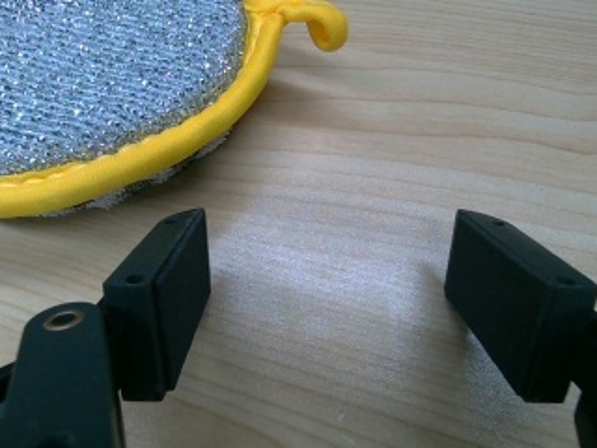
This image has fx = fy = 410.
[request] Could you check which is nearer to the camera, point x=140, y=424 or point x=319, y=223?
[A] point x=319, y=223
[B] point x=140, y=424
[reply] B
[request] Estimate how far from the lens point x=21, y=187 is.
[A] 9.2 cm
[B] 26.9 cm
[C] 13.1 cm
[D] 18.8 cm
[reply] A
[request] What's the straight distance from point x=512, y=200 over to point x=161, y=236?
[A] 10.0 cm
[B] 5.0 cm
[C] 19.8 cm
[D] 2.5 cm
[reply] A
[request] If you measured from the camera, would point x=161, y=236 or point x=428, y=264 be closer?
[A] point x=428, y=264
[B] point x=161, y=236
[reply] B
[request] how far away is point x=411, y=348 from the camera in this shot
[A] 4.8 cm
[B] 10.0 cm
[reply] B
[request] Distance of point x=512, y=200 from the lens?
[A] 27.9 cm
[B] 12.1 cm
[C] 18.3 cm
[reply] B
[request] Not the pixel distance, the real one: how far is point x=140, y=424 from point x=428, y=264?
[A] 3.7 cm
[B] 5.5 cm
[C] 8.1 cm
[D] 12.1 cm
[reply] C
